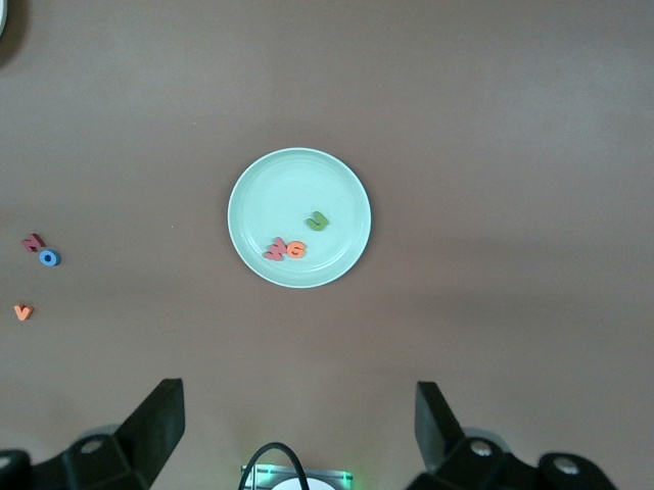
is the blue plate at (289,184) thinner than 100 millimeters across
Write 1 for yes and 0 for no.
0
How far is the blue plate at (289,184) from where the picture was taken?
552 millimeters
